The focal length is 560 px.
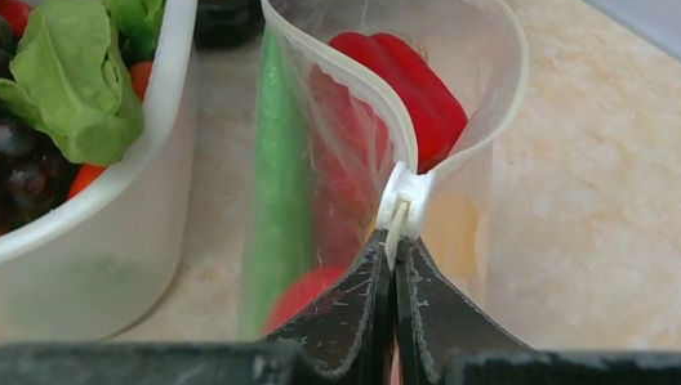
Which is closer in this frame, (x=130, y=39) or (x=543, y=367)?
(x=543, y=367)

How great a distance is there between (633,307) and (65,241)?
35.2cm

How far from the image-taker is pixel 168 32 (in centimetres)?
34.2

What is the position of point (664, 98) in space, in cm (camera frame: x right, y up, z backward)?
(31.4, 9.1, -50.1)

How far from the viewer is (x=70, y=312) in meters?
0.34

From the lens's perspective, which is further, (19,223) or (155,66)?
(19,223)

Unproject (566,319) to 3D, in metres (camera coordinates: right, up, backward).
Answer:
(0.156, -0.088, -0.373)

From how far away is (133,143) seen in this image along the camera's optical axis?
286mm

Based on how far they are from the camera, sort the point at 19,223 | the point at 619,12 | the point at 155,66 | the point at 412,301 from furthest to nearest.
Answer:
the point at 619,12
the point at 19,223
the point at 155,66
the point at 412,301

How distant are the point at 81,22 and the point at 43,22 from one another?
2.3cm

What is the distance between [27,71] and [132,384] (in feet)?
1.09

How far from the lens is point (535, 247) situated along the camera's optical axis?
40.9 centimetres

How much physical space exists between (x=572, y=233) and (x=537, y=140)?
0.10 meters

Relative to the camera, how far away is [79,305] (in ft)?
1.10

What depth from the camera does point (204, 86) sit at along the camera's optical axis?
1.749 feet

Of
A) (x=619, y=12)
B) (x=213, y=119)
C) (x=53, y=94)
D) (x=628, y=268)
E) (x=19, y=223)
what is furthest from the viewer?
(x=619, y=12)

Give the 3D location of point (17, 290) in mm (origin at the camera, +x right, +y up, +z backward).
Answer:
(-159, -48, -299)

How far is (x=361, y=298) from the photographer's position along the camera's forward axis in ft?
0.32

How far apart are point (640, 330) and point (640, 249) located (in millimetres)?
68

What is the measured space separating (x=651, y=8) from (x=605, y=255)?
1.118 feet

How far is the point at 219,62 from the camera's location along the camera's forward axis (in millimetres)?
555

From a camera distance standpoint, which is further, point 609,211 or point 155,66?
point 609,211

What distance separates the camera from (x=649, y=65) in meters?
0.53
